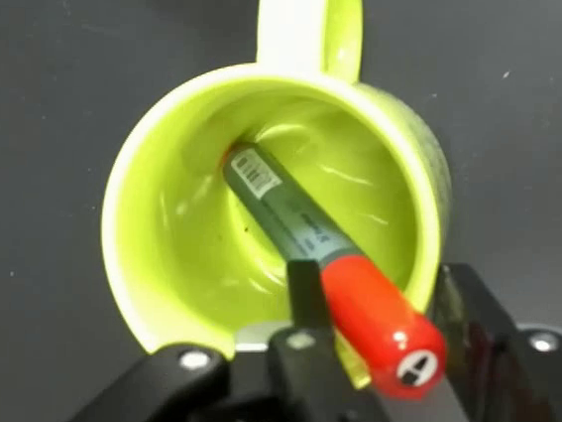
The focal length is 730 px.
Is point (174, 212) or is point (471, 288) the farther one from the camera?
a: point (471, 288)
b: point (174, 212)
b: point (174, 212)
Roughly how far is point (466, 336) from point (174, 212) in the actual scene?
a: 29mm
b: 92mm
c: 163mm
d: 52mm
b: 92mm
I'd like the distance from the camera to the marker @ (295, 212).
a: 41mm
b: 403mm
c: 88mm
d: 188mm
d: 188mm
How far back from the lens is the mug @ (192, 262)?
a: 342mm
b: 209mm
c: 128mm
b: 209mm
How far away from the viewer does point (410, 342) sit?
a: 256mm
b: 149mm
c: 439mm
b: 149mm
From where this photo was taken, how far away is point (466, 336)?
a: 146mm
b: 88mm
c: 53mm
a: 146mm
From the camera's point of view, is point (5, 261) or point (532, 100) farther away?
a: point (5, 261)
b: point (532, 100)
a: point (5, 261)
